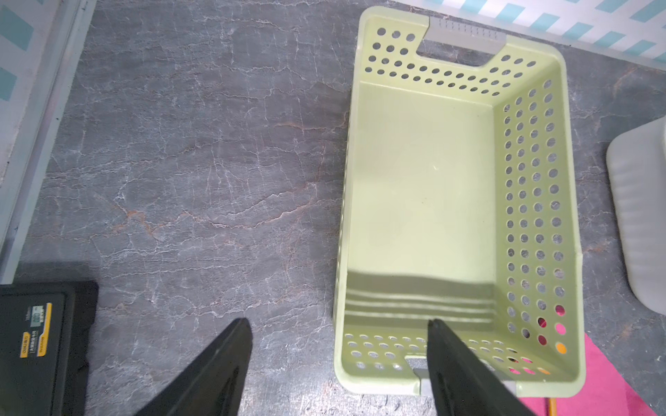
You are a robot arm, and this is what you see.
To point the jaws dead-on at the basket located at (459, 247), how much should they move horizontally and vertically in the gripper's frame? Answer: Shift 14.6 centimetres right and 8.1 centimetres down.
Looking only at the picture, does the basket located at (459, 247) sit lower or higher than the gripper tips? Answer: In the picture, the basket located at (459, 247) appears higher than the gripper tips.
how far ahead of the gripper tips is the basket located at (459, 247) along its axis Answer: That'd be 15.9 centimetres.
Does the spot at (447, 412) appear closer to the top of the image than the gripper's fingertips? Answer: No.
